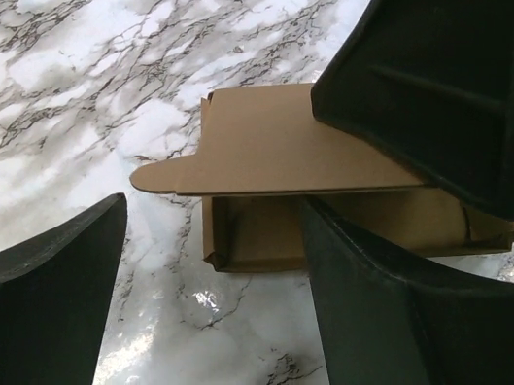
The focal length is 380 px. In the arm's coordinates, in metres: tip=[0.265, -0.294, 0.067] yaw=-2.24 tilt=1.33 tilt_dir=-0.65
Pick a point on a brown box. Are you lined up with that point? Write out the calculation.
Brown box: pixel (263, 156)
Spot straight below the gripper: (212, 204)
Offset right in the image ≈ 0.020 m
Offset up in the image ≈ 0.008 m
Image right, in the arm's axes = (cos(yaw), sin(yaw)) = (cos(-2.24), sin(-2.24)) = (-0.620, -0.784)
Image up, in the arm's axes = (-sin(yaw), cos(yaw)) = (0.784, -0.620)
Move = offset right × image right + offset up × image up = 0.020 × (-0.620, -0.784) + 0.008 × (0.784, -0.620) = (-0.006, -0.021) m
Goal = tip + move = (0.265, -0.294) + (-0.006, -0.021) = (0.259, -0.315) m
Distance to move = √((-0.006)² + (-0.021)²) = 0.022 m
Lined up (within 0.02 m)? 0.022 ≥ 0.02, so no
